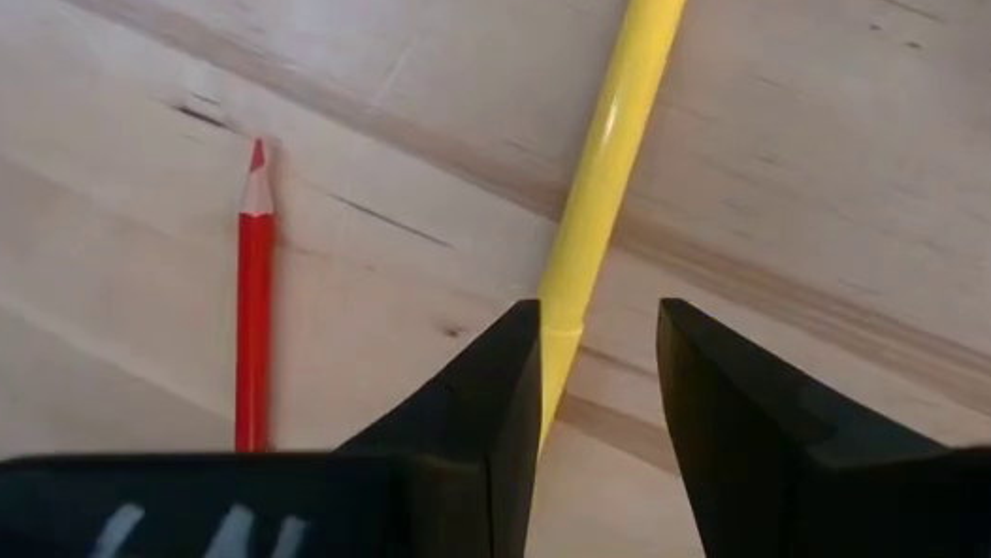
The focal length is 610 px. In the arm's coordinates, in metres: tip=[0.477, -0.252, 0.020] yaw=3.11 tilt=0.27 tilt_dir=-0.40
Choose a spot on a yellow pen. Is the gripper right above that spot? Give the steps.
Yellow pen: pixel (607, 155)
Where the gripper would land: (621, 284)
Offset right in the image: about -0.003 m
Offset up in the image: about 0.028 m
Image right, in the arm's axes = (cos(yaw), sin(yaw)) = (cos(3.11), sin(3.11)) = (-1.000, 0.032)
Image up, in the arm's axes = (-sin(yaw), cos(yaw)) = (-0.032, -1.000)
Move = offset right * image right + offset up * image up = -0.003 * (-1.000, 0.032) + 0.028 * (-0.032, -1.000) = (0.002, -0.028) m
New position = tip + move = (0.477, -0.252) + (0.002, -0.028) = (0.479, -0.280) m
Distance to move = sqrt(0.002^2 + (-0.028)^2) = 0.028 m
Lined up (within 0.02 m)? 0.028 >= 0.02, so no
